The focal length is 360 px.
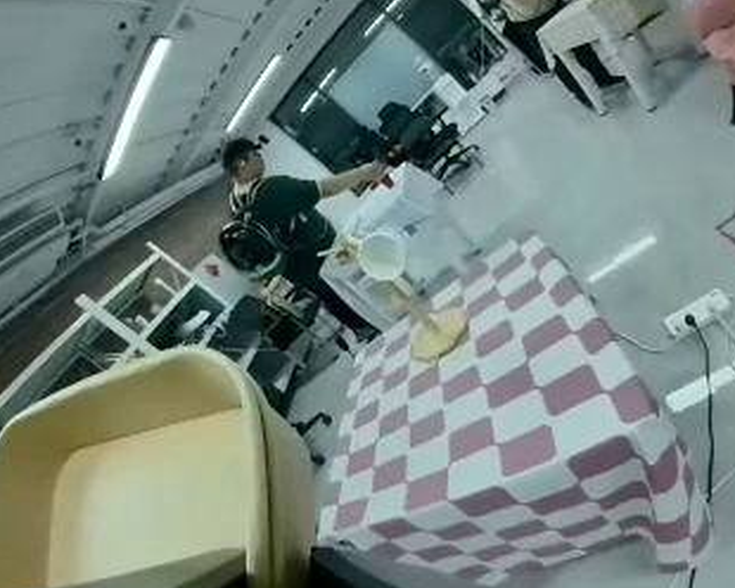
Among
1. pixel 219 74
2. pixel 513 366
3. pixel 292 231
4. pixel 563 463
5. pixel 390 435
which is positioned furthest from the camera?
pixel 219 74

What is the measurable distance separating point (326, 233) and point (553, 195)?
1.577m

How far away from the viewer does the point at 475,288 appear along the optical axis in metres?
0.896

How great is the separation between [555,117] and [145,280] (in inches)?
168.90

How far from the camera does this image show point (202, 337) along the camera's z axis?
112.39 inches

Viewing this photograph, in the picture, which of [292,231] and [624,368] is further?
[292,231]

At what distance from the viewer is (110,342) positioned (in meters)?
2.680

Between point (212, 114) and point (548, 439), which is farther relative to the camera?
point (212, 114)

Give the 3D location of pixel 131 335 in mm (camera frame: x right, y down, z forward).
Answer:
(-1718, 242, 2259)

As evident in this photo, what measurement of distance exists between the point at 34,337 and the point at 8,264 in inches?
29.93

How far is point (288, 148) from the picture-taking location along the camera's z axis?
550.5 cm

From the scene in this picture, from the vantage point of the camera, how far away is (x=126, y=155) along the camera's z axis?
10.743ft

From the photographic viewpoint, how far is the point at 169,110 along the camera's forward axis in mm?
3492

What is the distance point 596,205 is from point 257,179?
6.464 ft

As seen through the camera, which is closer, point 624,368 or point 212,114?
point 624,368

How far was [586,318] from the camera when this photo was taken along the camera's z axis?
1.854ft

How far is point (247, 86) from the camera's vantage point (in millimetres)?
4478

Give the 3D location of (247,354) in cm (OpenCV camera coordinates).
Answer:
(-111.2, 54.3, 317.1)

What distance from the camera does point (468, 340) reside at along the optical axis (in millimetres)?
763

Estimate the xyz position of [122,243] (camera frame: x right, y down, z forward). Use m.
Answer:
(-2.739, -0.707, 3.552)

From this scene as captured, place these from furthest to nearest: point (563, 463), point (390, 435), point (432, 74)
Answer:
1. point (432, 74)
2. point (390, 435)
3. point (563, 463)

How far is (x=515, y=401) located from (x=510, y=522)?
8.14 inches

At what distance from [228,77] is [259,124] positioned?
1.331 m
